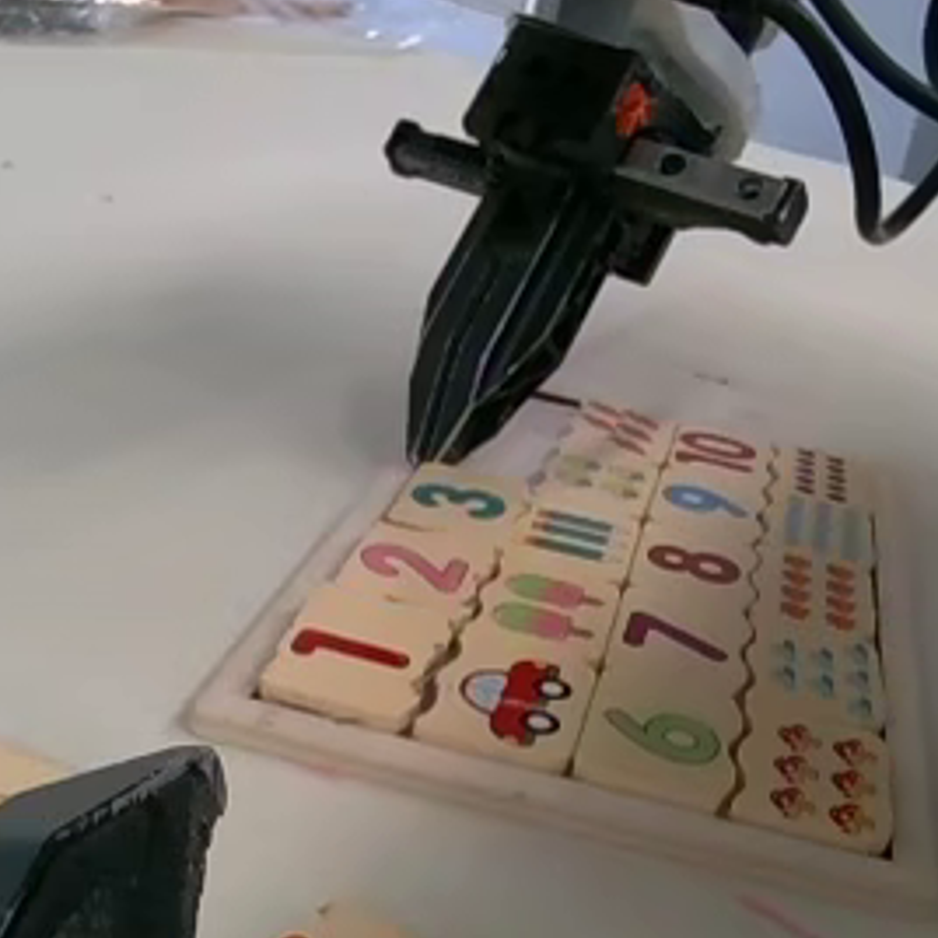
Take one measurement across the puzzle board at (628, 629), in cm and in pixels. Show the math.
True size: about 12.6 cm
Edges: (314, 551), (918, 702)
Apparent size = sqrt((918 - 314)^2 + (702 - 551)^2) = 623 px
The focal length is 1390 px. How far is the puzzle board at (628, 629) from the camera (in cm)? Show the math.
Depth = focal length * true size / apparent size = 1390 * 12.6 / 623 = 28.1 cm
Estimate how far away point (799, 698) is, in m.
0.267
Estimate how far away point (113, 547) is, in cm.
27.2
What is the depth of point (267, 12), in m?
0.863
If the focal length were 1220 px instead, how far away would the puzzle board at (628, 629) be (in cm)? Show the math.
Depth = focal length * true size / apparent size = 1220 * 12.6 / 623 = 24.7 cm
